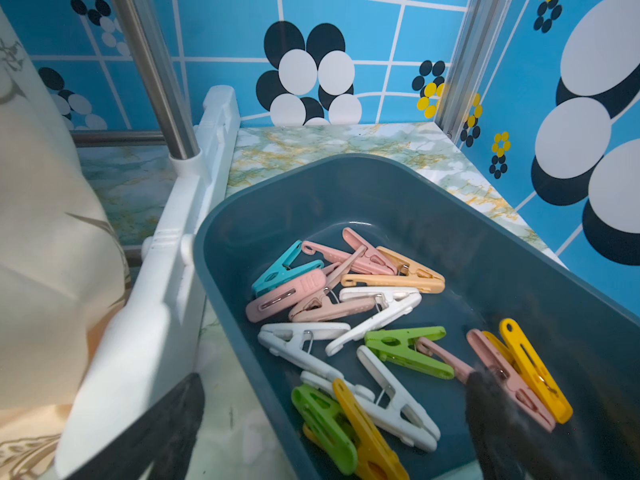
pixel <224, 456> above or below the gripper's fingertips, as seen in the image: below
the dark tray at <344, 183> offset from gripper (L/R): 1.3 centimeters right
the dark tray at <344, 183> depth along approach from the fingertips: 17.1 centimeters
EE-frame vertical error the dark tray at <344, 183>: 2.0 centimeters up
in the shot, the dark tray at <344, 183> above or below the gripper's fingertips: above
